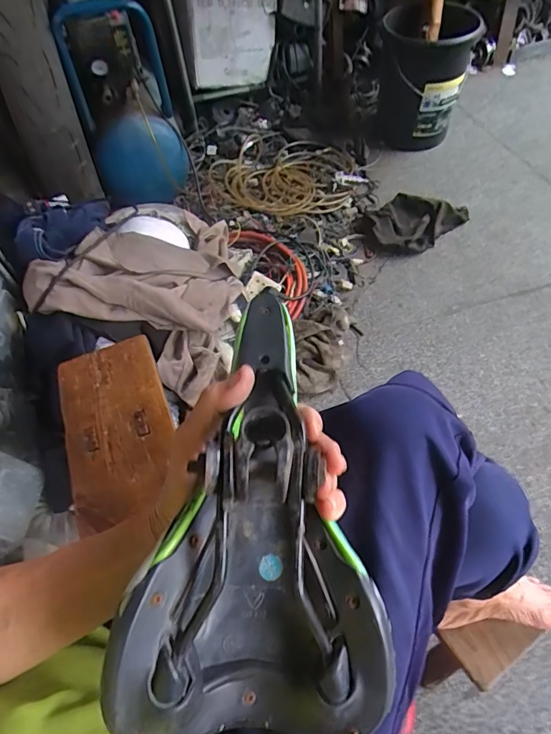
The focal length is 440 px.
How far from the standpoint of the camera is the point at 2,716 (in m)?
0.250

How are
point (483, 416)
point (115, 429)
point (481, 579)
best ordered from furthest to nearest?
1. point (483, 416)
2. point (115, 429)
3. point (481, 579)

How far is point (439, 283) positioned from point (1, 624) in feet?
4.174

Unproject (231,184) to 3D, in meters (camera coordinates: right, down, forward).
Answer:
(-0.152, -0.625, 1.546)

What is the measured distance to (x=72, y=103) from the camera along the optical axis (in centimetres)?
117.0

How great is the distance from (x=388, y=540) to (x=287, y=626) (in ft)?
0.244

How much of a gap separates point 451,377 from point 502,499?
824mm

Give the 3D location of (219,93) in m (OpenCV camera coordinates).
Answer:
(-0.228, -1.118, 1.861)

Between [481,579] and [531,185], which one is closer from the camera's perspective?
[481,579]

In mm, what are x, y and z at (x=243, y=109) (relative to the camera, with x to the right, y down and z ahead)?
(-132, -1084, 1912)

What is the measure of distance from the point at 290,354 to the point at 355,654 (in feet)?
0.564

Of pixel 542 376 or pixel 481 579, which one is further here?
pixel 542 376

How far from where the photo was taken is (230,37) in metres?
2.003

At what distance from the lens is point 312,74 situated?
1.864m

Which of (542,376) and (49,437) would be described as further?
(542,376)

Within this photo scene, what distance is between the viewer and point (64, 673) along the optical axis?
29.3 cm

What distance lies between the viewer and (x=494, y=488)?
32.1 cm

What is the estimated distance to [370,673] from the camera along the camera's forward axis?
218 mm

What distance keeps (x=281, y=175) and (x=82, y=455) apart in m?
1.286

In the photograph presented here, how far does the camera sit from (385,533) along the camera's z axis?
250 millimetres

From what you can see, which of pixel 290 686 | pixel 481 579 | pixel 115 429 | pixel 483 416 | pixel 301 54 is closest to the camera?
pixel 290 686

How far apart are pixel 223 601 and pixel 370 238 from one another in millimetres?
1321

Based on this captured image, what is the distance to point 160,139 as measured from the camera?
136.2 cm
